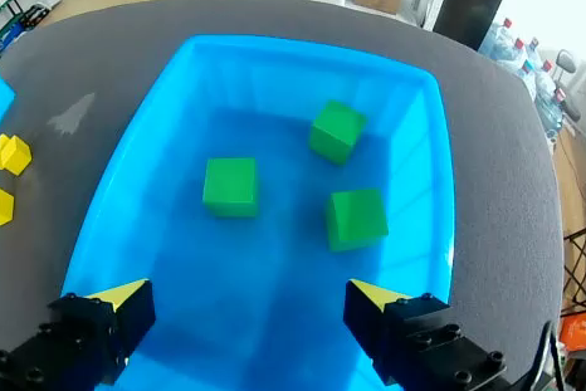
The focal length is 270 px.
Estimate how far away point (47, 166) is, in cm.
22.4
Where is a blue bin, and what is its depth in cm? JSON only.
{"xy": [248, 376], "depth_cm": 13.8}
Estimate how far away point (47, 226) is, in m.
0.196
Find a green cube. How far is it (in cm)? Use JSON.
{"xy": [232, 181], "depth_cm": 15.3}
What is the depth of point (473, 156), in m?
0.185
